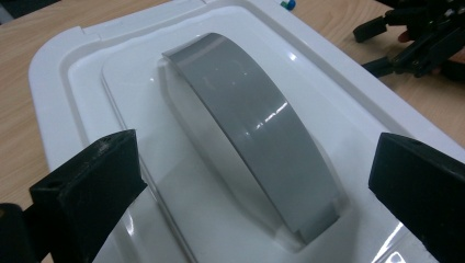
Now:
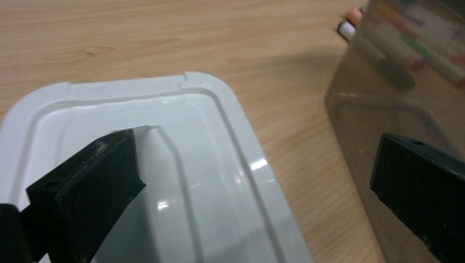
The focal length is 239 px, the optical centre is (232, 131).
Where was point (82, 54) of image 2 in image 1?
out of view
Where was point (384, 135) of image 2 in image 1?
on the gripper
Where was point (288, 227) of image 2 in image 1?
out of view
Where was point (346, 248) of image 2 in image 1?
out of view
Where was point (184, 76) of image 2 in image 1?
out of view
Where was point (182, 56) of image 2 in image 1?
out of view
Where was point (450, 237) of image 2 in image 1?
on the gripper
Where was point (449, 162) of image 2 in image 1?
on the gripper
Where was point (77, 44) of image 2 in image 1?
out of view
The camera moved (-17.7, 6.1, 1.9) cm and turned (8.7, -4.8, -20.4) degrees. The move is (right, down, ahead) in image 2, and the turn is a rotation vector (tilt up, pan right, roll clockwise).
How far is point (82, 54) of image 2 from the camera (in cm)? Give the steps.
Same point in image 1: out of view, so can't triangulate
Depth: about 23.0 cm
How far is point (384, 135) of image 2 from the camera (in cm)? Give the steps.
Same point in image 1: it moves with the camera, so can't triangulate
Depth: about 8.0 cm
